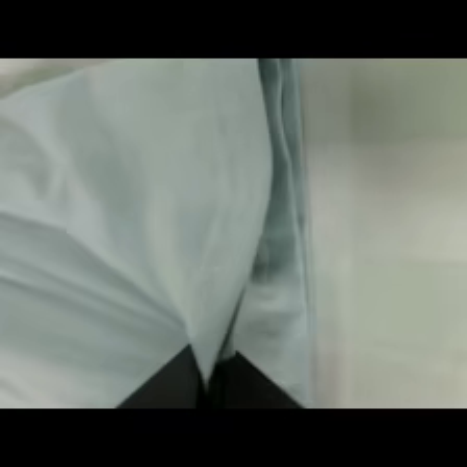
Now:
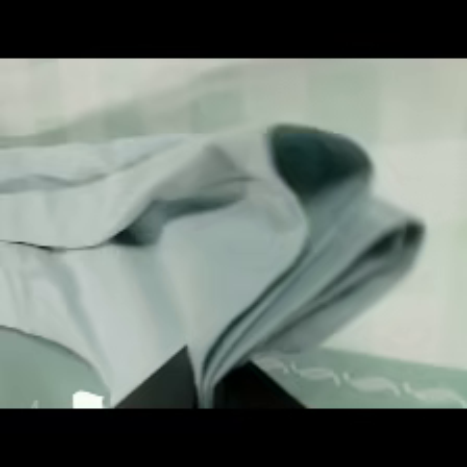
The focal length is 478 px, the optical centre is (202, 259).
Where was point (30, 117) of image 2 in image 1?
out of view
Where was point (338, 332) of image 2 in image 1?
hidden
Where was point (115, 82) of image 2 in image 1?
out of view
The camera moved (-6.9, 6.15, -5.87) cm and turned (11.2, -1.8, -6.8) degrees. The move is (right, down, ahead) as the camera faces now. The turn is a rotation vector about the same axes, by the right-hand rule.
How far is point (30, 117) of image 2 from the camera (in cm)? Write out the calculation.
Match in image 1: out of view, so can't triangulate
Depth by eye: about 39.7 cm
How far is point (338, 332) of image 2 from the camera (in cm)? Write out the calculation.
Match in image 1: hidden, so can't triangulate
Depth by eye: about 28.8 cm
